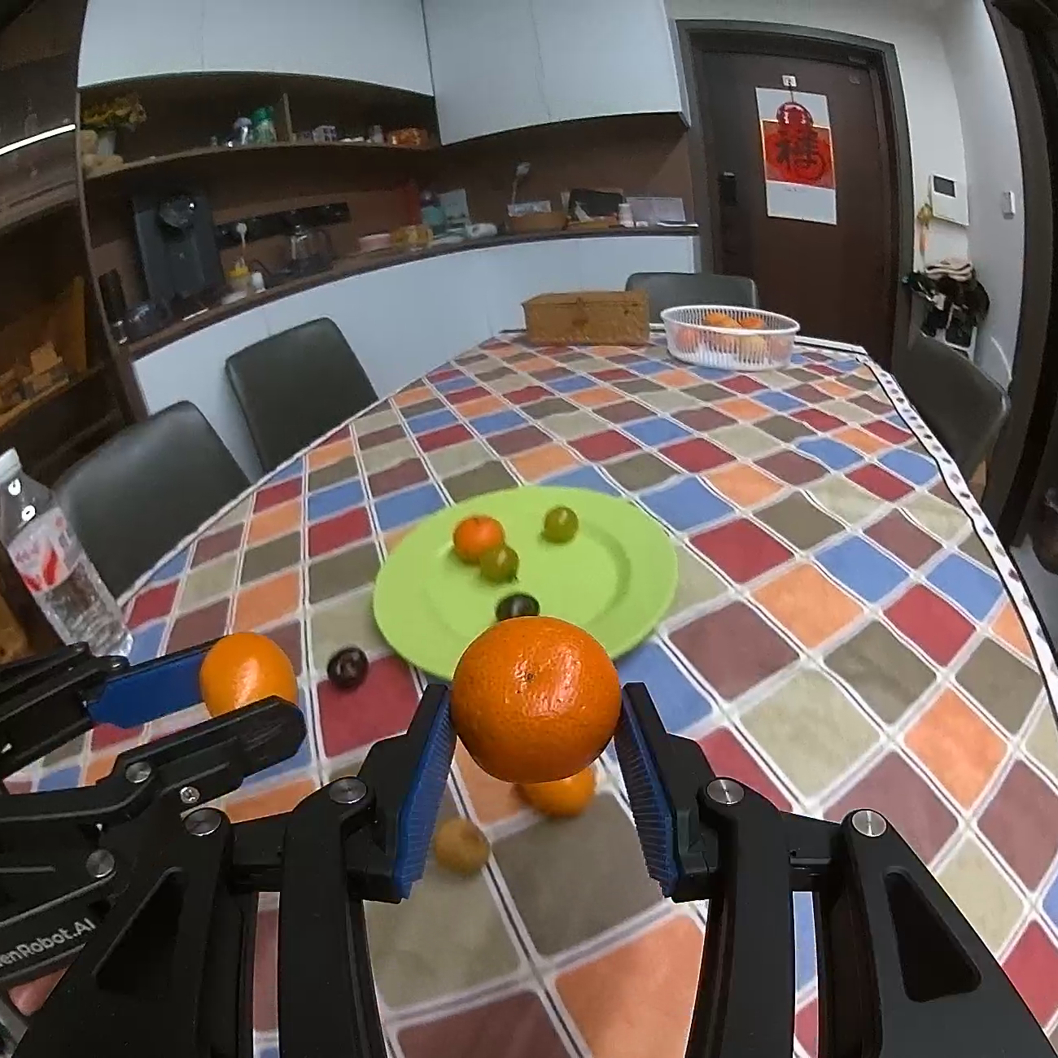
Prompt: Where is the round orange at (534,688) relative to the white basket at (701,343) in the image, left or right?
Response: left

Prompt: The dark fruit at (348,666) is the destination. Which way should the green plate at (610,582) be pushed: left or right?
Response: left

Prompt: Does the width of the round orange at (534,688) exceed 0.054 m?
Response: No

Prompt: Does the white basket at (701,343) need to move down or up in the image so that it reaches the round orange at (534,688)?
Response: down

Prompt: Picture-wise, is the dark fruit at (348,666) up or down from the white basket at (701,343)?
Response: down

